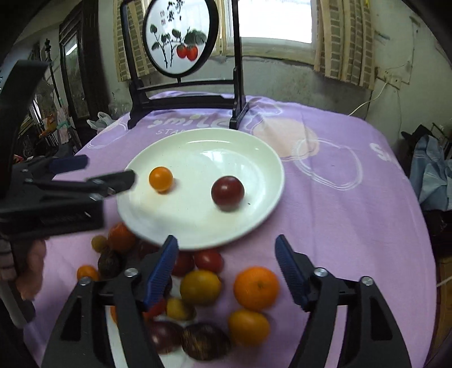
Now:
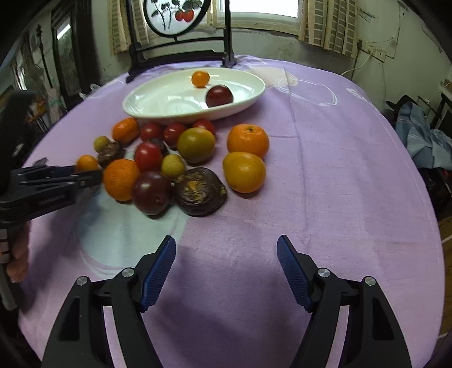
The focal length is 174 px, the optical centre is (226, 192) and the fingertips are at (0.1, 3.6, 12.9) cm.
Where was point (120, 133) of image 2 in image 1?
[118, 245]
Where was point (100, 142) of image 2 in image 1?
[99, 242]
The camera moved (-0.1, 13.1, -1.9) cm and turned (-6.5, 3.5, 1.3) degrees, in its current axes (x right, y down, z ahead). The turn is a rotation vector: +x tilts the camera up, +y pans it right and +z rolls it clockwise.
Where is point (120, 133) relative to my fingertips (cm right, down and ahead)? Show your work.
Same point in image 1: (118, 245)
Lens distortion: too large to triangulate
Depth ≈ 19.6 cm
Right of the camera ≈ -14.6 cm
Down from the camera ≈ -8.1 cm
From the fingertips = (right, down, depth) − fingertips = (-14.6, -8.1, 19.6) − (0.1, 3.6, 12.9) = (-14.7, -11.7, 6.7) cm
Would closing now pinch that exact spot? no
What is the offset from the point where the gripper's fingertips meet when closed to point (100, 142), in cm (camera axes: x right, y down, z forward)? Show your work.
Same point in image 1: (99, 242)
Lens distortion: too large to triangulate
Depth ≈ 19.9 cm
Right of the camera ≈ -18.5 cm
Down from the camera ≈ -7.4 cm
From the fingertips = (right, down, depth) − fingertips = (-18.5, -7.4, 19.9) − (0.1, 3.6, 12.9) = (-18.6, -11.0, 7.0) cm
Would closing now pinch that exact spot? no
